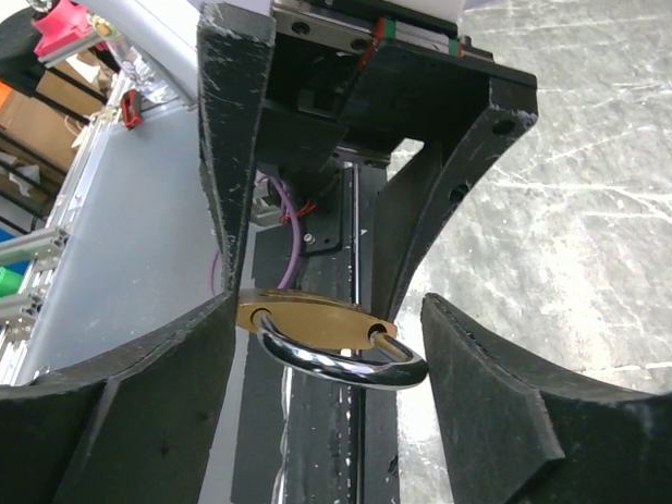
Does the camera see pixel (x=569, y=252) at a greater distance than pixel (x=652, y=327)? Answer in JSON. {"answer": true}
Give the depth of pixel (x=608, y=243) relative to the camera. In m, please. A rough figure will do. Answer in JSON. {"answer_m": 0.37}
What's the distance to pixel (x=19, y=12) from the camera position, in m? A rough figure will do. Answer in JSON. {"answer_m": 1.49}
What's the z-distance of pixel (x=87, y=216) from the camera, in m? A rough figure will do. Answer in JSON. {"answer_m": 0.72}
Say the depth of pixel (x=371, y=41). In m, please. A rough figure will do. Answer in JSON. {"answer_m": 0.14}
